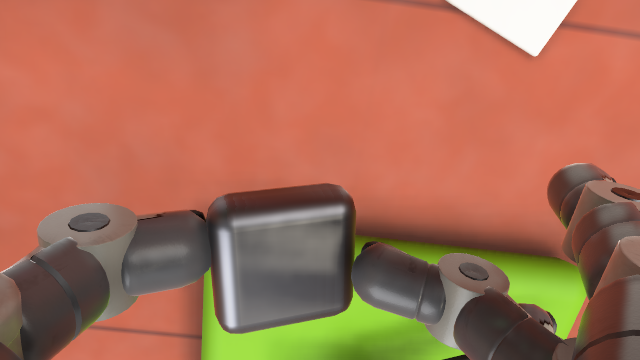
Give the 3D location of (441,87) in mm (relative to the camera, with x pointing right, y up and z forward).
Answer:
(97, 74, 340)

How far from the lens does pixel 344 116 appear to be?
0.35 m

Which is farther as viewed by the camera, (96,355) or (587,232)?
(96,355)

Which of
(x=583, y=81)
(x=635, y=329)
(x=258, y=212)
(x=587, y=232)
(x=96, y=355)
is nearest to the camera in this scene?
(x=635, y=329)

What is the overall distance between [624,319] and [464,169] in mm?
311

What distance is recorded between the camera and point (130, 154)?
359mm

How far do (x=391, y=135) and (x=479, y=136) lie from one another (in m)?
0.07

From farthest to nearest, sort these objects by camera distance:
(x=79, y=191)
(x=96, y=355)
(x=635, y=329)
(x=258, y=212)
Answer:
(x=96, y=355) → (x=79, y=191) → (x=258, y=212) → (x=635, y=329)

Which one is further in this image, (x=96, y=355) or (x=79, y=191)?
(x=96, y=355)

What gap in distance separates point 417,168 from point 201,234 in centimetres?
26.5

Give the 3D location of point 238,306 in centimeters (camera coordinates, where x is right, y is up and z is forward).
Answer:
(-2.6, -4.1, 13.9)

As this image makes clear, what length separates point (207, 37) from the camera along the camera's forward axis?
323 millimetres

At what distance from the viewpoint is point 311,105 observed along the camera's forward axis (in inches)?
13.56

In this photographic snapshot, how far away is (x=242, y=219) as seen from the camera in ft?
0.43

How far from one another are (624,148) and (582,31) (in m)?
0.11

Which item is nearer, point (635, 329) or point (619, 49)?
point (635, 329)

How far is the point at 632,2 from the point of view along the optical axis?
317 millimetres

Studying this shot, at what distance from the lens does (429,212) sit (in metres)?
0.39

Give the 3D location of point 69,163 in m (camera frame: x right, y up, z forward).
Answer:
(-0.212, 0.014, 0.362)

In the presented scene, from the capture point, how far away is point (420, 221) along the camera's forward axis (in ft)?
1.27

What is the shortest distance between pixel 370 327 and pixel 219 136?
209 mm

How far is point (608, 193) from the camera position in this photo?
0.12m

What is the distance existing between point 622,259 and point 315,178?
29.3 cm
